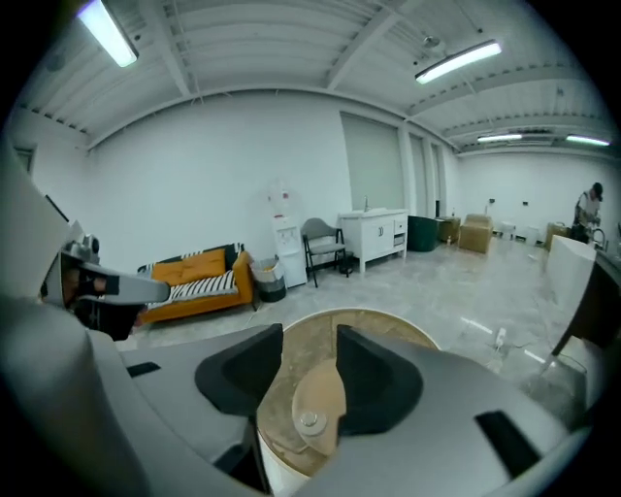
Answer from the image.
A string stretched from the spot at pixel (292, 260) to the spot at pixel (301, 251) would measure 147 mm.
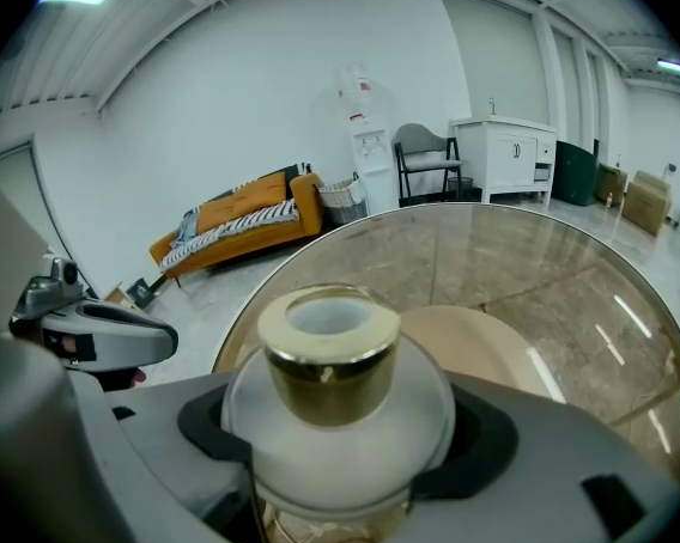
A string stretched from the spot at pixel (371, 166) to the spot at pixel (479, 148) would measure 924 mm.
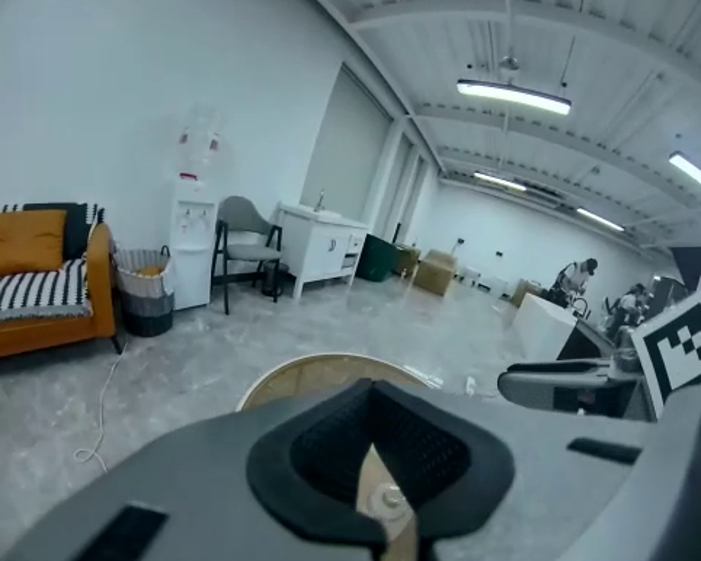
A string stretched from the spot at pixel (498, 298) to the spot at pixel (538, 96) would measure 4624 mm.
